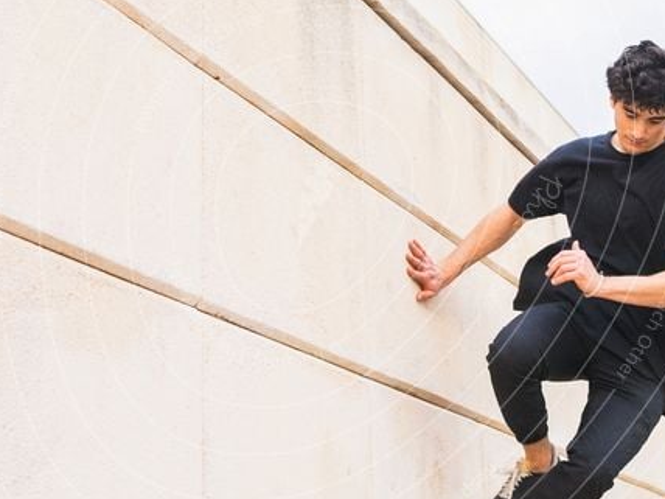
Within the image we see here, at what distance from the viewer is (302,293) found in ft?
16.7

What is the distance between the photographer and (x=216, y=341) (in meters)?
4.51

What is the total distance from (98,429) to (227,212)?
969mm

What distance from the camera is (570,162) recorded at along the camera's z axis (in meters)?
5.65

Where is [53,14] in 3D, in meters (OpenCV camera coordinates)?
(-0.72, -0.61, 3.92)

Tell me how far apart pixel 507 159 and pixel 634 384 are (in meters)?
2.17

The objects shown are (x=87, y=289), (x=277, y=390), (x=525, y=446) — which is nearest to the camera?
(x=87, y=289)

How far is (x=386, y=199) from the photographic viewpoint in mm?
5858

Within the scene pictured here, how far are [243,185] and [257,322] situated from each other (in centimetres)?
43

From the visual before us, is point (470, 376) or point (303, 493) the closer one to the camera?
point (303, 493)

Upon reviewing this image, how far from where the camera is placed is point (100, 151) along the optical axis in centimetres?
406

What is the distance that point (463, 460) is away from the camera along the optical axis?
6.34 m

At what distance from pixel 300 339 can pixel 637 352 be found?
128 centimetres

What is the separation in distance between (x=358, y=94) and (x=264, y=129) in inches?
32.1

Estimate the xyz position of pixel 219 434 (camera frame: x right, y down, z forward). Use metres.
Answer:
(-0.33, 0.55, 4.48)

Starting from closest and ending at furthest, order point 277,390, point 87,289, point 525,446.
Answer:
point 87,289
point 277,390
point 525,446

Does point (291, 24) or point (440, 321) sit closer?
point (291, 24)

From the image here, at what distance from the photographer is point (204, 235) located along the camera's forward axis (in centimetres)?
451

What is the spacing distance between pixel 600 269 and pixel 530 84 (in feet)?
9.51

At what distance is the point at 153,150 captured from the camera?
4.30 m

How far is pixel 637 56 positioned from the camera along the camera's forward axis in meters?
4.95

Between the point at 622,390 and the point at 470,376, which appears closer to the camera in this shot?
the point at 622,390

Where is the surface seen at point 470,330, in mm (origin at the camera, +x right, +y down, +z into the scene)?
(589, 346, 6517)
